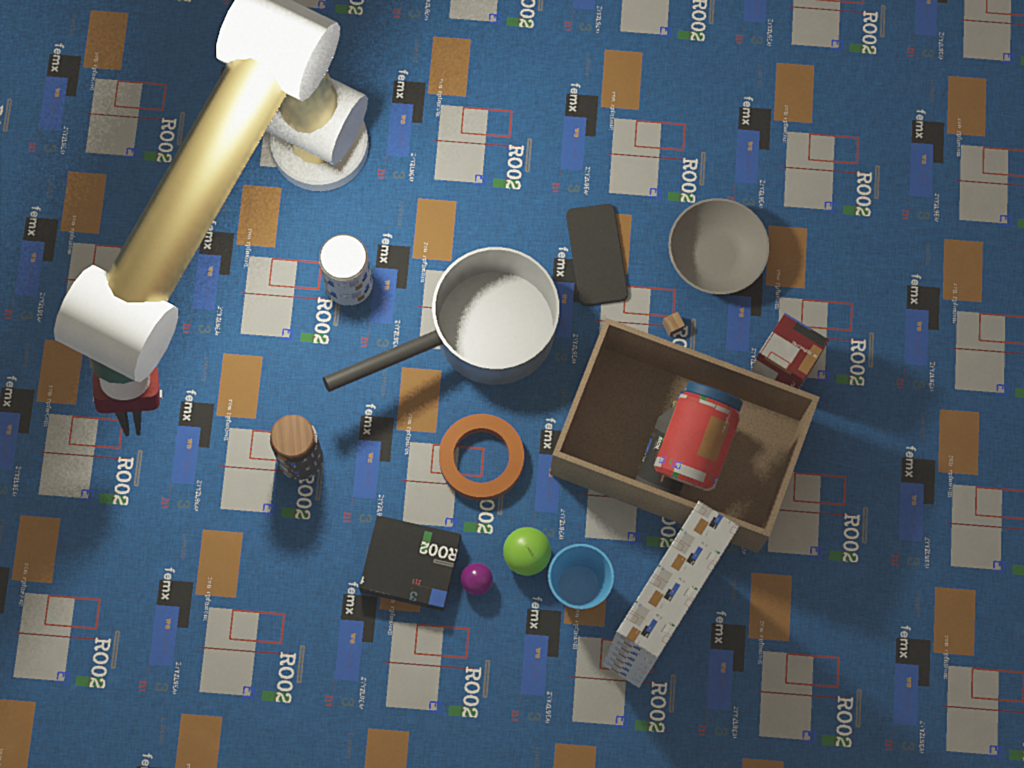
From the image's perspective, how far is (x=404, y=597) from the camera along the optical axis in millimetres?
2773

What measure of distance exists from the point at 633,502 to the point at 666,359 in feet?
0.650

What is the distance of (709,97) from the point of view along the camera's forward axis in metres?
2.995

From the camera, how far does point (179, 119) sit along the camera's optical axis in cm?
297.7

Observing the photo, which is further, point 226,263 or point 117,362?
point 226,263

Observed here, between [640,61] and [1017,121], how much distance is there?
544mm

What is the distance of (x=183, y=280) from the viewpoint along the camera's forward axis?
114.82 inches

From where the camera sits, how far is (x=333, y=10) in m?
3.022

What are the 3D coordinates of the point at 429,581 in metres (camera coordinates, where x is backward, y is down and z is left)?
(-2.779, 0.262, 0.109)

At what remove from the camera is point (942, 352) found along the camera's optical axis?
2903 millimetres

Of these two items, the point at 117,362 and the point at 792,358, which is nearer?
the point at 117,362

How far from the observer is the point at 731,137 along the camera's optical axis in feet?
9.776

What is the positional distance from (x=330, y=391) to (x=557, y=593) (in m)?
0.400

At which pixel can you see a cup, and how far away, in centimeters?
(580, 576), 281.3 centimeters

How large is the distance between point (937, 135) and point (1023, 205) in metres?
0.156

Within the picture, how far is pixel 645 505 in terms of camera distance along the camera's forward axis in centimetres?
281.2

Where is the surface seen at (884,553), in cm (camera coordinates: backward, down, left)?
(-283.0, 22.9, -50.2)

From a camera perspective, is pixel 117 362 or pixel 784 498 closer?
pixel 117 362
